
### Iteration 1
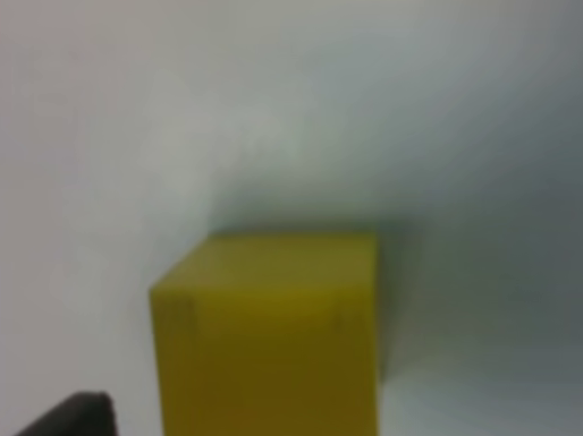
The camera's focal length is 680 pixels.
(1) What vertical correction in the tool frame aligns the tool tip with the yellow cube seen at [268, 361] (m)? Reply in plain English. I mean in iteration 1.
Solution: Nudge it 0.009 m up.

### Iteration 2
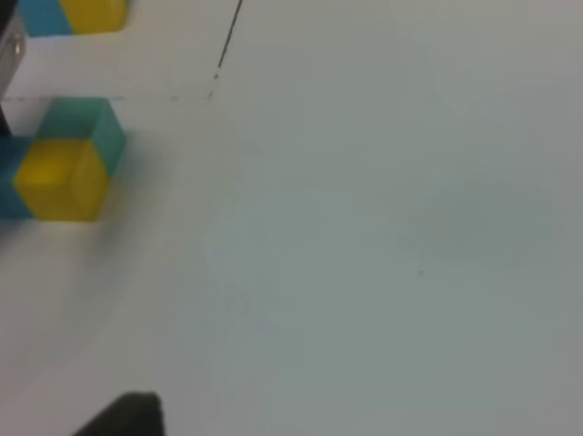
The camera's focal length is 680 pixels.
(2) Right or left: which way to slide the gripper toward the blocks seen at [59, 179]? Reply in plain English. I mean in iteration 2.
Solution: Should be left.
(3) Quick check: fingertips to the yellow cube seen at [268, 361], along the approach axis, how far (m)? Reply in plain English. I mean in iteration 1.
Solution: Something like 0.006 m.
